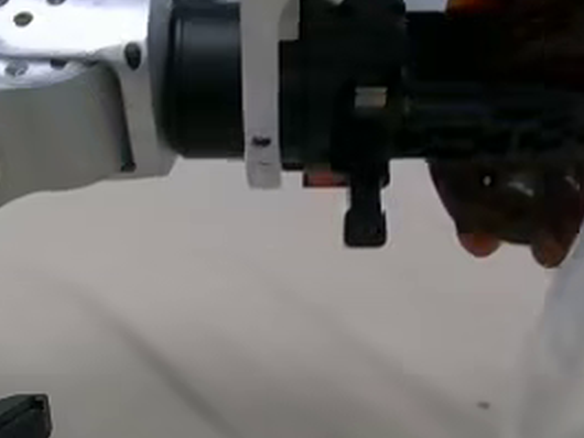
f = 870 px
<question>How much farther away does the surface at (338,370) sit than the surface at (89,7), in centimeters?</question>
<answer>13.9</answer>
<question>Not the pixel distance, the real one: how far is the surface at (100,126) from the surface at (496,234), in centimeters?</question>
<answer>12.6</answer>
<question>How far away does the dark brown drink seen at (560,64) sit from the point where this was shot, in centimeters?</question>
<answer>24.4</answer>
